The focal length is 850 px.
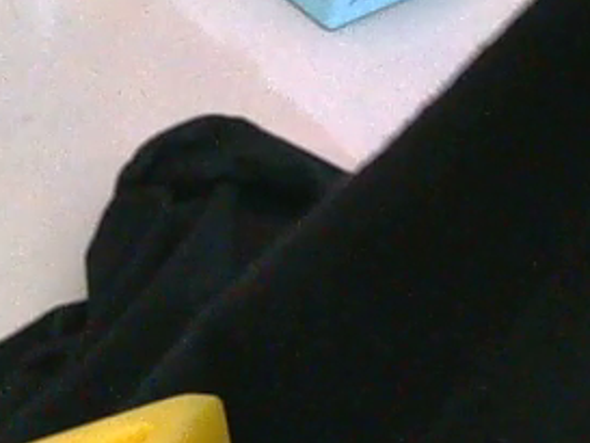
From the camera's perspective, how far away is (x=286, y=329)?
10.0cm

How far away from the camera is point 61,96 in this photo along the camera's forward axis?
466mm

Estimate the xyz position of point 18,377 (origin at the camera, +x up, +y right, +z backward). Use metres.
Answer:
(-0.054, -0.096, -0.332)

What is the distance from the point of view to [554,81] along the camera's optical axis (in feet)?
0.242

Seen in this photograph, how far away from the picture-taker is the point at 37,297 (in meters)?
0.387

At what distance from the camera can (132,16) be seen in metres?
0.524

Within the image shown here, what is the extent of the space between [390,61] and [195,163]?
21.1cm

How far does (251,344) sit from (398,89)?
45.3 centimetres

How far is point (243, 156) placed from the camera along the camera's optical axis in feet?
1.308

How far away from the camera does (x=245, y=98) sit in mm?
500

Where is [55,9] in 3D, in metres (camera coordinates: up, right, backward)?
(0.123, -0.137, -0.511)

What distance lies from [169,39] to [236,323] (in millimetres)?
434

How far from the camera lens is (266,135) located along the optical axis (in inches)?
16.50

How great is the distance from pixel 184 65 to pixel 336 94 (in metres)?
0.091

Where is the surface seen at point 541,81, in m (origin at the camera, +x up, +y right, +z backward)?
(0.013, 0.022, -0.074)

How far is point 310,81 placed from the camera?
20.65 inches

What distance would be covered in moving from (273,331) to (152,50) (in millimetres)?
428
